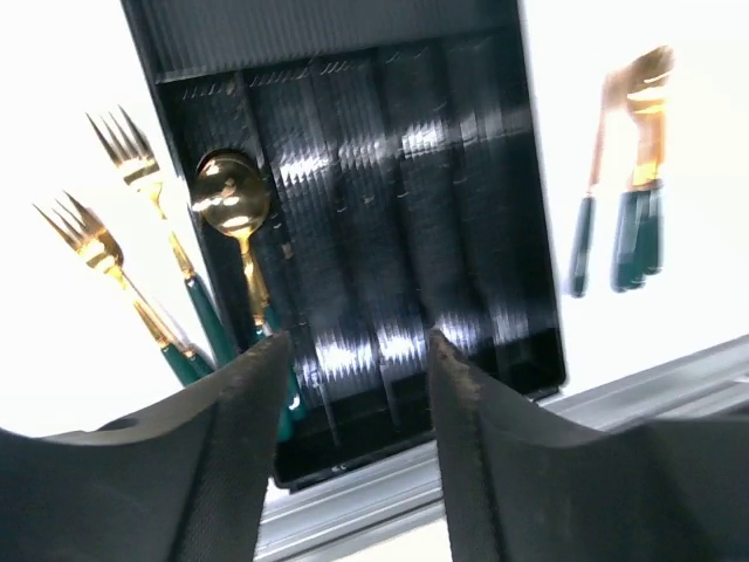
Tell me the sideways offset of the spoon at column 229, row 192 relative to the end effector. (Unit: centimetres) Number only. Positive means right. -7.6
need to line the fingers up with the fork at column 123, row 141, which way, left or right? left
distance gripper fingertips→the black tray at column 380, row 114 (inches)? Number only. 7.9
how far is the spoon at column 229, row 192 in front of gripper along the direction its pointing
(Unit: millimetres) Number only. 120
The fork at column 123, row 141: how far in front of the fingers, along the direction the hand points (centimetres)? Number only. 15.6
